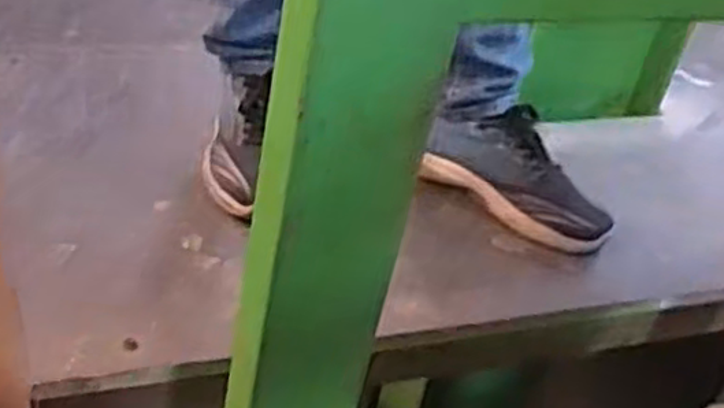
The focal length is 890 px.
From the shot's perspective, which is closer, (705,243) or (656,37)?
(705,243)

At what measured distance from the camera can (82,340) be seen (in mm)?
760

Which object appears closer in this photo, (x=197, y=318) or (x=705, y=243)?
(x=197, y=318)

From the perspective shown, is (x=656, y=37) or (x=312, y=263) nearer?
(x=312, y=263)

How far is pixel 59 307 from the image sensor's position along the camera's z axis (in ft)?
2.531

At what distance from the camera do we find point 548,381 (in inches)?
65.25

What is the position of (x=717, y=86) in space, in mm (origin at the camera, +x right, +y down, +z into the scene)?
(536, -176, 1430)

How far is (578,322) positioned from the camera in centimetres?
95.1

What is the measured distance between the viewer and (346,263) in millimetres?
499

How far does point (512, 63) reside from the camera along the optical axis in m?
0.977

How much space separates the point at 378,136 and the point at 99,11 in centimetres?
102.6

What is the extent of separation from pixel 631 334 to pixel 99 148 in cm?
62.4

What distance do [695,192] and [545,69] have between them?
0.812 feet

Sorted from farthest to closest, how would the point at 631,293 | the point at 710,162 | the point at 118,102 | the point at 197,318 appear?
the point at 710,162 > the point at 118,102 > the point at 631,293 > the point at 197,318

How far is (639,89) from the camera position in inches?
50.79

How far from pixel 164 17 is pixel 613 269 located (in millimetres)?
786

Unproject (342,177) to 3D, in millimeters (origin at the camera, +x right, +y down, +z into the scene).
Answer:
(-11, -14, 463)

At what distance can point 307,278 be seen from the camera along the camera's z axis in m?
0.494

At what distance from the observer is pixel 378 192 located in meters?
0.479

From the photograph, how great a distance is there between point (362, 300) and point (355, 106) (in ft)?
0.435

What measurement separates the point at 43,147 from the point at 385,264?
603 mm

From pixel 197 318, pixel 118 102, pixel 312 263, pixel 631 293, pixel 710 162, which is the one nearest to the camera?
pixel 312 263

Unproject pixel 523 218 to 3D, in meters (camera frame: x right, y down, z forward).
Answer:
(0.177, 0.017, 1.015)
